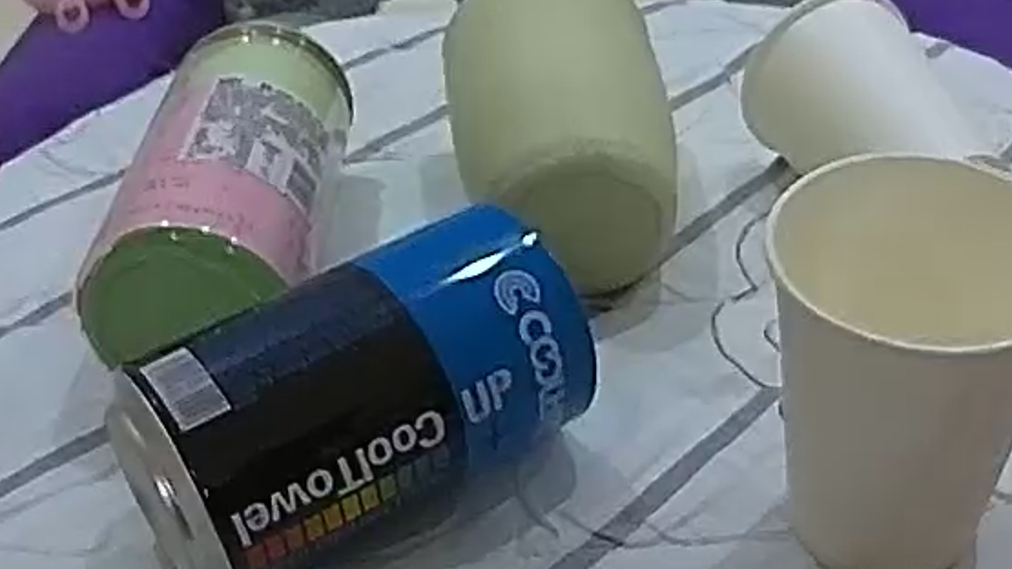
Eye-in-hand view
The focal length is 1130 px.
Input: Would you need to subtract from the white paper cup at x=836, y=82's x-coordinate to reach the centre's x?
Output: yes
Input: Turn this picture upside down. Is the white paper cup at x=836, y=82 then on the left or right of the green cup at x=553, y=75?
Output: left
